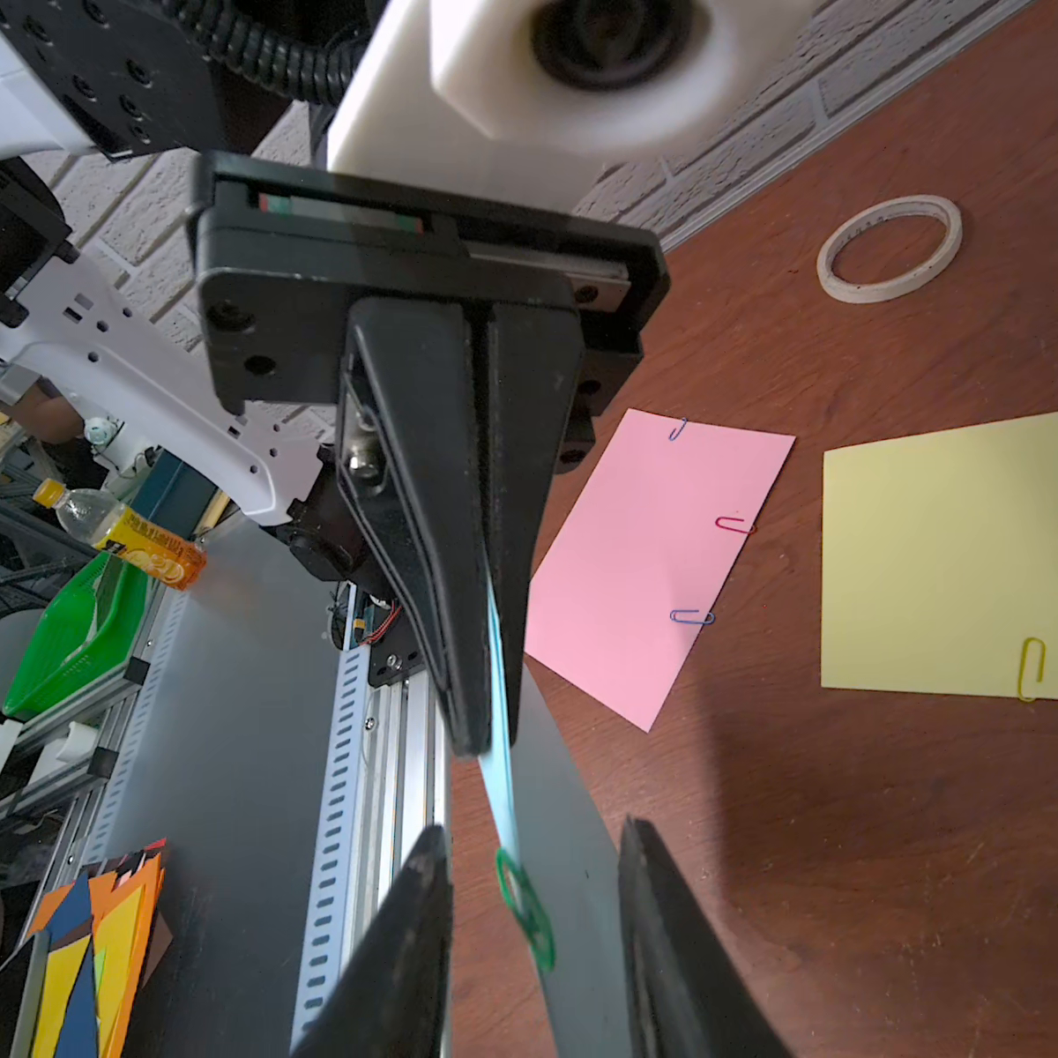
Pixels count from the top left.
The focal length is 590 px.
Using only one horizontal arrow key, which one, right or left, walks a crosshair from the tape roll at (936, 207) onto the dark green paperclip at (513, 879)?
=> left
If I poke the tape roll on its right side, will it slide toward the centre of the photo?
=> yes
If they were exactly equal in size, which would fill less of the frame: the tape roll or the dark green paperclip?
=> the tape roll
